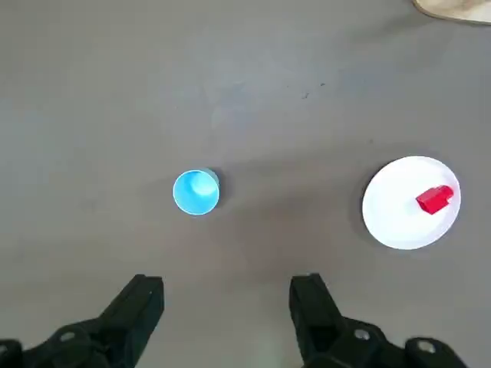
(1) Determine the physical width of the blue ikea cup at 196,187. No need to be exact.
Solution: It measures about 3 in.
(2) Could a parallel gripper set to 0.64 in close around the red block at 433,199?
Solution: nope
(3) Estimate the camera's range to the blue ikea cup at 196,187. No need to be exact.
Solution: Maybe 22 in.
